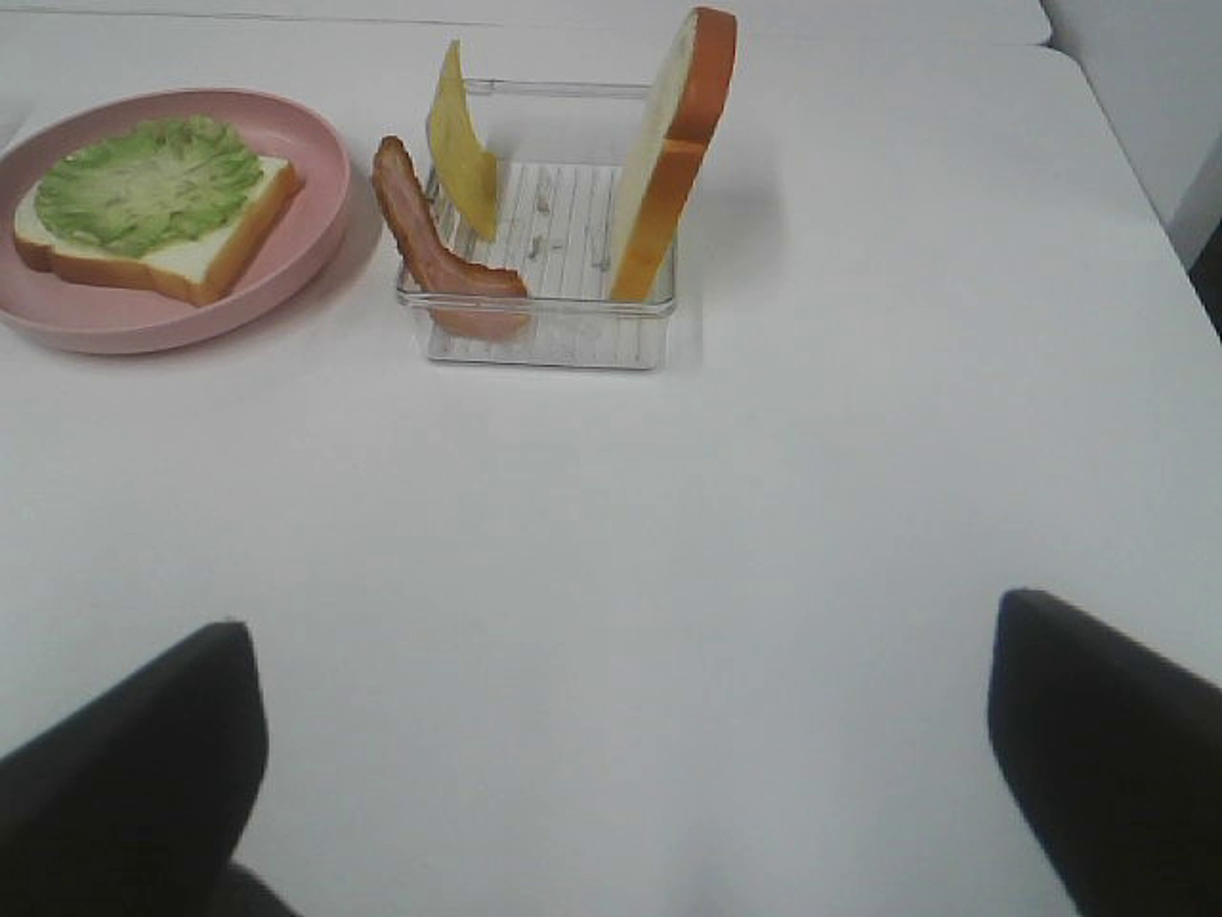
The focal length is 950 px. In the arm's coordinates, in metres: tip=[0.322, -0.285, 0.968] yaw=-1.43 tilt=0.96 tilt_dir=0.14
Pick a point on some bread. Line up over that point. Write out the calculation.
Bread: pixel (690, 90)
Going straight down, the gripper lands: below the image
Offset right in the image: about 0.041 m
Offset up in the image: about 0.311 m
Image right, in the arm's axes = (cos(yaw), sin(yaw)) = (cos(-1.43), sin(-1.43)) = (0.140, -0.990)
Image up, in the arm's axes = (-sin(yaw), cos(yaw)) = (0.990, 0.140)
Move = offset right * image right + offset up * image up = 0.041 * (0.140, -0.990) + 0.311 * (0.990, 0.140) = (0.314, 0.003) m
Target = tip + move = (0.322, -0.285) + (0.314, 0.003) = (0.636, -0.282) m
Length of the move = sqrt(0.314^2 + 0.003^2) = 0.314 m
Lined up before the move (within 0.02 m)? 0.314 >= 0.02, so no
